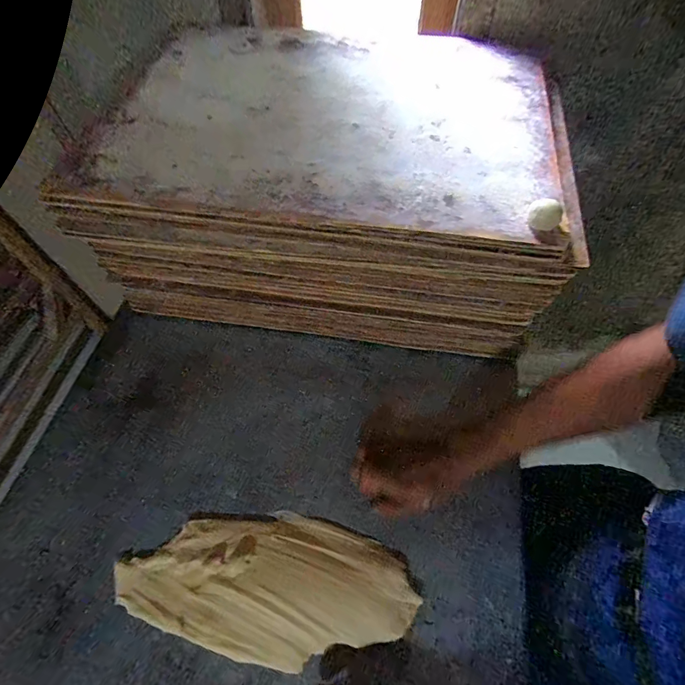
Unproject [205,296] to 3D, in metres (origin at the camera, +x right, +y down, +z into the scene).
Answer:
(-0.203, -0.068, 0.556)

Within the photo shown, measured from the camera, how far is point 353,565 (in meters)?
0.41

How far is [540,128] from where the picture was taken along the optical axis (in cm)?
47.0

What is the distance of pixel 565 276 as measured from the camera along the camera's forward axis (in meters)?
0.41

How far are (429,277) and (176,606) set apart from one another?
1.489 ft

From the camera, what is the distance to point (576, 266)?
39.5cm

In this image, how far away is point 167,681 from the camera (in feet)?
1.24

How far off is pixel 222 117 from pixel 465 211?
0.36 meters

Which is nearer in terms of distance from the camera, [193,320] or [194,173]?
[194,173]

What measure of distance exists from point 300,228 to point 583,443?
38.4cm

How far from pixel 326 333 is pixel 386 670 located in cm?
39.8

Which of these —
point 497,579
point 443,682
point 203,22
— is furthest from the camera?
point 203,22

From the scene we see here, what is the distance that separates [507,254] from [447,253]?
62 millimetres

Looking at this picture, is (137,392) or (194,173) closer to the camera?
(194,173)

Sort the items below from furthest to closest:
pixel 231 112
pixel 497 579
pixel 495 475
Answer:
pixel 231 112, pixel 495 475, pixel 497 579

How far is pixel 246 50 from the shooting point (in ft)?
2.02

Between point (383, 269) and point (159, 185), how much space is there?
0.932ft

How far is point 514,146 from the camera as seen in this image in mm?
455

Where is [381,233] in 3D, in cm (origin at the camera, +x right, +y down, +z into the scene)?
(4.2, -11.6, 40.0)

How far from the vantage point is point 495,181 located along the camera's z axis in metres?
0.42

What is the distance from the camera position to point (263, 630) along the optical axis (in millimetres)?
379

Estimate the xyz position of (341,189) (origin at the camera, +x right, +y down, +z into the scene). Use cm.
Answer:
(-0.1, -17.2, 42.2)

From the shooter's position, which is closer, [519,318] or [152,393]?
[519,318]
